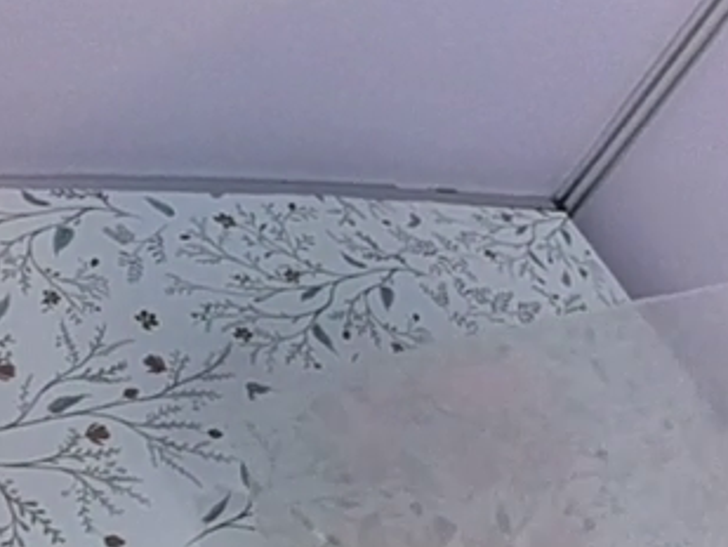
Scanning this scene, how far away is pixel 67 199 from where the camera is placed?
1.988 ft

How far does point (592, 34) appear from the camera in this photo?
829 millimetres

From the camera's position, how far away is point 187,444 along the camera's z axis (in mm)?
500

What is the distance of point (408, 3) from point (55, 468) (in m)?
0.48

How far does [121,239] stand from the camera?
23.80 inches

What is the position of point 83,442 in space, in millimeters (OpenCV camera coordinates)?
(-172, 101, 464)

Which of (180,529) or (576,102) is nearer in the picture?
(180,529)

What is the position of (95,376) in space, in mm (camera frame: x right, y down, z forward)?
(-176, 65, 503)

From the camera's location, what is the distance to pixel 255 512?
1.601ft

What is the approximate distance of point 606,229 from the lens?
3.353 feet

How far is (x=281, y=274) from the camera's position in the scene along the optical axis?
26.00 inches

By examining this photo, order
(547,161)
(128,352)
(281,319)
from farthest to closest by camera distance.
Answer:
(547,161)
(281,319)
(128,352)

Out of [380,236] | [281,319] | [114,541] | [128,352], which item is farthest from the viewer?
[380,236]

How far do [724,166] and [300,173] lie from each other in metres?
0.50

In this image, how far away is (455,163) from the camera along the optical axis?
896 millimetres

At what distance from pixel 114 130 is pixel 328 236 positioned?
0.708 ft

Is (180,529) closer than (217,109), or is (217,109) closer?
(180,529)

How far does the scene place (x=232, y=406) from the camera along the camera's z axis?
1.773ft

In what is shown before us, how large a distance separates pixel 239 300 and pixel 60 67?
22.7 centimetres

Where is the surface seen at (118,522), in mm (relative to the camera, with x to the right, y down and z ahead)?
(-144, 144, 438)

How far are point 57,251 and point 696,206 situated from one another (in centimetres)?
72.2

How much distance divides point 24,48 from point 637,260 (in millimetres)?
757

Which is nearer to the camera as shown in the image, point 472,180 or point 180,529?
point 180,529
